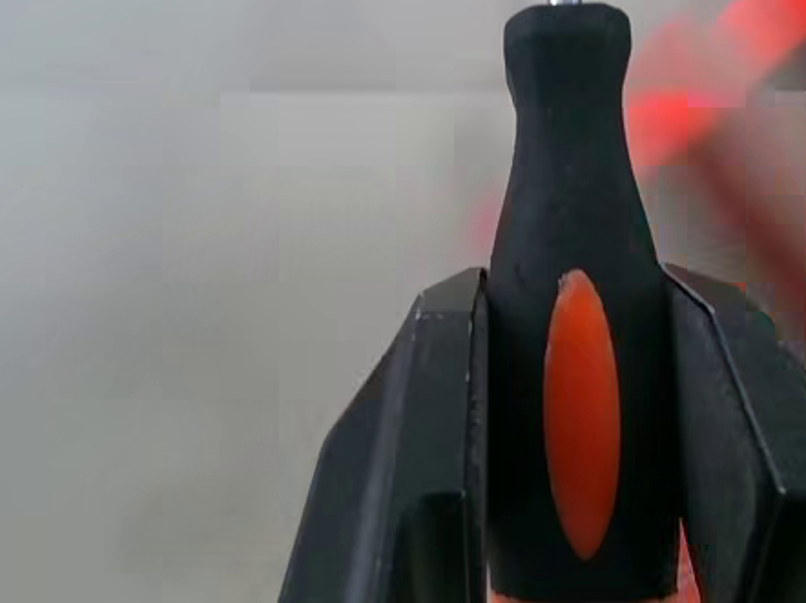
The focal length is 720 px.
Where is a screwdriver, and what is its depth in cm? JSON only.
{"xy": [557, 361], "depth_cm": 7.7}
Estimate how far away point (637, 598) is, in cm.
7.8
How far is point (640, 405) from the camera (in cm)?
7.7
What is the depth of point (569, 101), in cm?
8.6
